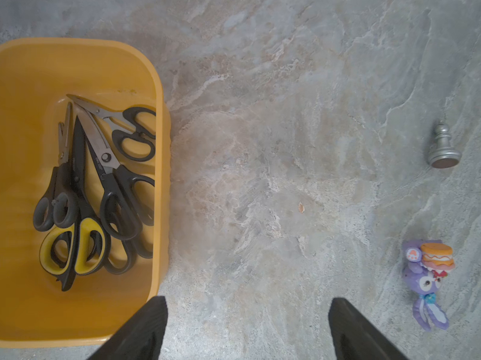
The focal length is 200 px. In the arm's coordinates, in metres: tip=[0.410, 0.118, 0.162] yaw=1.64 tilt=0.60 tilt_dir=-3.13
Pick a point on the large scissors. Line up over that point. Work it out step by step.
Large scissors: pixel (124, 116)
Going straight down, the gripper lands at: (243, 254)
Error right in the image ≈ -0.144 m
Error up in the image ≈ 0.150 m
Image right, in the arm's axes = (cos(yaw), sin(yaw)) = (cos(1.64), sin(1.64)) = (-0.069, 0.998)
Image up, in the arm's axes = (-sin(yaw), cos(yaw)) = (-0.998, -0.069)
Move = error right · image right + error up · image up = -0.144 · (-0.069, 0.998) + 0.150 · (-0.998, -0.069) = (-0.140, -0.154) m
Goal = tip + move = (0.410, 0.118) + (-0.140, -0.154) = (0.270, -0.036) m
Distance to move = √((-0.140)² + (-0.154)²) = 0.208 m
Lined up before moving (within 0.02 m)? 0.208 ≥ 0.02, so no
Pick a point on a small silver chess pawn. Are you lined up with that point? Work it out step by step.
Small silver chess pawn: pixel (443, 158)
Going straight down, the gripper lands at: (243, 254)
Error right in the image ≈ 0.234 m
Error up in the image ≈ 0.108 m
Image right, in the arm's axes = (cos(yaw), sin(yaw)) = (cos(1.64), sin(1.64)) = (-0.069, 0.998)
Image up, in the arm's axes = (-sin(yaw), cos(yaw)) = (-0.998, -0.069)
Move = error right · image right + error up · image up = 0.234 · (-0.069, 0.998) + 0.108 · (-0.998, -0.069) = (-0.124, 0.226) m
Goal = tip + move = (0.410, 0.118) + (-0.124, 0.226) = (0.286, 0.344) m
Distance to move = √((-0.124)² + 0.226²) = 0.258 m
Lined up (within 0.02 m)? 0.258 ≥ 0.02, so no
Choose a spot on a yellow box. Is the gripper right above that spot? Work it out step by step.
Yellow box: pixel (22, 313)
Going straight down, the gripper lands at: (243, 254)
Error right in the image ≈ -0.202 m
Error up in the image ≈ -0.043 m
Image right, in the arm's axes = (cos(yaw), sin(yaw)) = (cos(1.64), sin(1.64)) = (-0.069, 0.998)
Image up, in the arm's axes = (-sin(yaw), cos(yaw)) = (-0.998, -0.069)
Move = error right · image right + error up · image up = -0.202 · (-0.069, 0.998) + (-0.043) · (-0.998, -0.069) = (0.057, -0.199) m
Goal = tip + move = (0.410, 0.118) + (0.057, -0.199) = (0.467, -0.081) m
Distance to move = √(0.057² + (-0.199)²) = 0.207 m
Lined up (within 0.02 m)? 0.207 ≥ 0.02, so no
